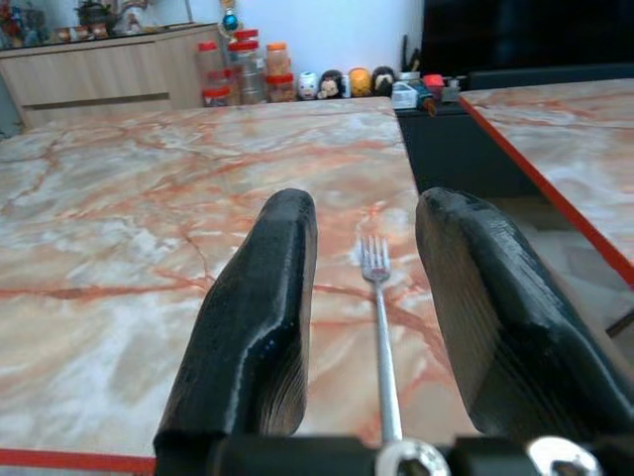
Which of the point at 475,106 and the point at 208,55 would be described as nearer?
the point at 475,106

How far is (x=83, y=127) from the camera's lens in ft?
2.807

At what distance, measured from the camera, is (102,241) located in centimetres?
39.4

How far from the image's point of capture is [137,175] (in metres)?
0.557

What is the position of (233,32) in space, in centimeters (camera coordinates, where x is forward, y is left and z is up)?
(146.1, 30.2, 73.7)

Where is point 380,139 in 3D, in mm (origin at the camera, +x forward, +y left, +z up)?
(596, -94, 142)

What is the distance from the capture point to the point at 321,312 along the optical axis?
0.897ft

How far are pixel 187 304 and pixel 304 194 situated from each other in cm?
22.9

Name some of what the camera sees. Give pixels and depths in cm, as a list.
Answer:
- silver fork (381, 308): 27.0 cm

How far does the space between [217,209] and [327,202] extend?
4.60 inches

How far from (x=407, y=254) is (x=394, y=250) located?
0.011 meters

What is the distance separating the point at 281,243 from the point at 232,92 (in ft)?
4.643

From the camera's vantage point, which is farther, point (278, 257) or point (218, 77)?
point (218, 77)

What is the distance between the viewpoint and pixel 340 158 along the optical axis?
53.5 cm

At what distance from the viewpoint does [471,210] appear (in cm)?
7.7

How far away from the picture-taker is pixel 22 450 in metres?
0.207

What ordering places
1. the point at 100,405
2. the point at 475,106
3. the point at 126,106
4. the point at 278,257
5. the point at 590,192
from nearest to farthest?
the point at 278,257
the point at 100,405
the point at 590,192
the point at 475,106
the point at 126,106

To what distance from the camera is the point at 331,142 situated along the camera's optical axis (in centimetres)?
60.1
